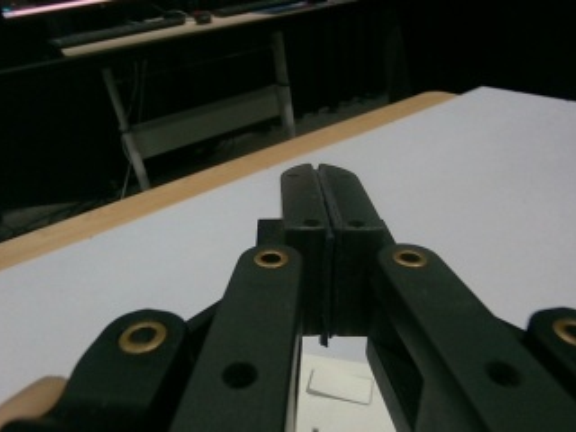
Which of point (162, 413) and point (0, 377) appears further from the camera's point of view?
point (0, 377)

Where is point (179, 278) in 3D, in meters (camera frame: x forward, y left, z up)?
(0.305, 0.085, -0.049)

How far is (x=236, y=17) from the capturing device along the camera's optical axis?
1.340 m

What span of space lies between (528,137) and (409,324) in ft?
1.543

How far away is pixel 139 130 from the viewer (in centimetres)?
164.1

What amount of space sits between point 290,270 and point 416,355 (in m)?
0.026

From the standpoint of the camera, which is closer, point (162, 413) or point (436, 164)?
point (162, 413)

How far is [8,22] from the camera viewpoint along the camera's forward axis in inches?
49.71

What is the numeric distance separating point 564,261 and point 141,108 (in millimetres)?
1888

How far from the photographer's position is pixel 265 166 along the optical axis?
49.5 centimetres

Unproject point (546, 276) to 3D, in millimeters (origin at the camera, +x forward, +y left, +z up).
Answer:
(260, -173, -40)

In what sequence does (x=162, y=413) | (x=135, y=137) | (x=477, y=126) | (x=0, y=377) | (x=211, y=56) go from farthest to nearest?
1. (x=211, y=56)
2. (x=135, y=137)
3. (x=477, y=126)
4. (x=0, y=377)
5. (x=162, y=413)

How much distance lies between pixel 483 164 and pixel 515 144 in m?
0.066

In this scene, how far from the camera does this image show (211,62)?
195.0 cm

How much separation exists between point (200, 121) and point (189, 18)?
434mm

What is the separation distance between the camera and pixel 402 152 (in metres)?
0.450

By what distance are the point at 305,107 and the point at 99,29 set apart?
4.306 feet

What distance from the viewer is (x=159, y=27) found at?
52.51 inches

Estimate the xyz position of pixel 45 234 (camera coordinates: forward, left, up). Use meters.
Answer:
(0.416, 0.261, -0.020)

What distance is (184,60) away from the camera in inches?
73.77

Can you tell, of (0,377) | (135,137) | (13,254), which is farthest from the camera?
(135,137)

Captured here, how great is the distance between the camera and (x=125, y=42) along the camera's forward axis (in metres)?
1.148

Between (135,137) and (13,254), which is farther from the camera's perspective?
(135,137)
